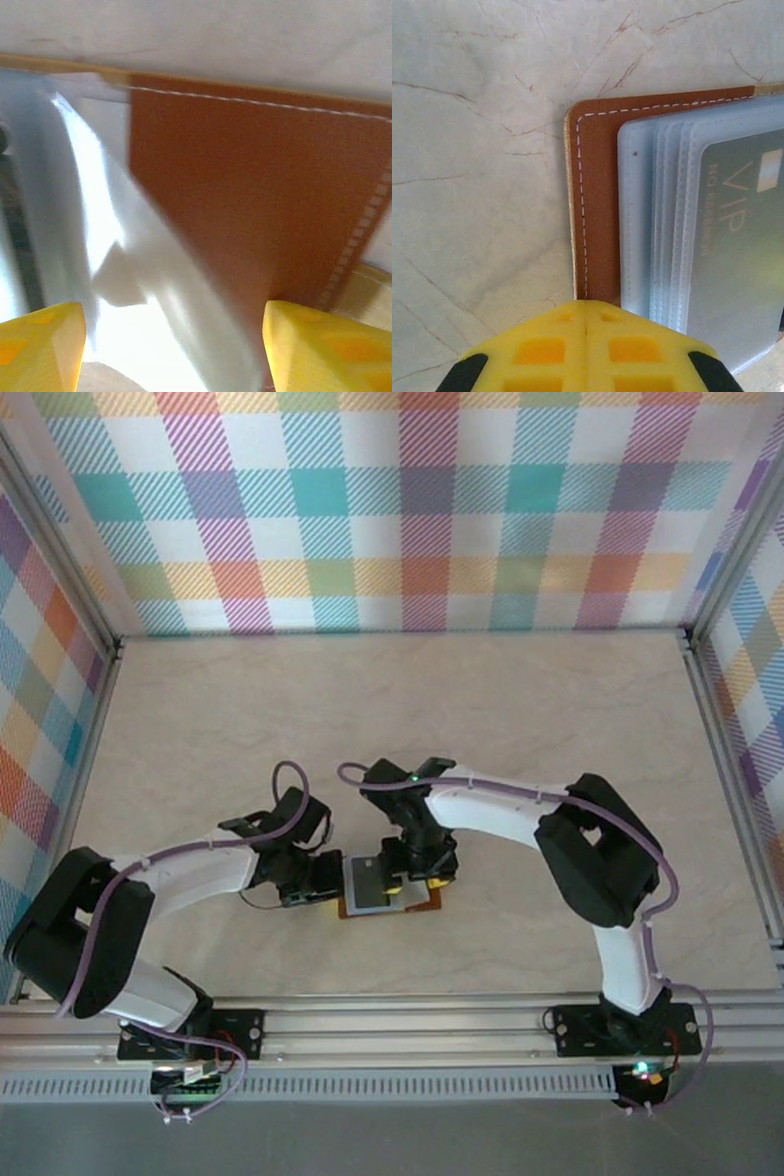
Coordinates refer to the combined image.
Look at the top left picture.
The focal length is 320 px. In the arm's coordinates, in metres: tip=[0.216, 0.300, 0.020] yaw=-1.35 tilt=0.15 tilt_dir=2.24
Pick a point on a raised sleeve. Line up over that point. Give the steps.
Raised sleeve: pixel (82, 205)
Where the gripper would land: (174, 311)
Error right in the image ≈ -0.023 m
Error up in the image ≈ 0.035 m
Image right, in the arm's axes = (cos(yaw), sin(yaw)) = (cos(-1.35), sin(-1.35)) = (0.219, -0.976)
Image up, in the arm's axes = (-sin(yaw), cos(yaw)) = (0.976, 0.219)
Move = error right × image right + error up × image up = -0.023 × (0.219, -0.976) + 0.035 × (0.976, 0.219) = (0.029, 0.030) m
New position = tip + move = (0.216, 0.300) + (0.029, 0.030) = (0.245, 0.330) m
Length of the move = √(0.029² + 0.030²) = 0.042 m
Lined up before moving (within 0.02 m)? 0.042 ≥ 0.02, so no
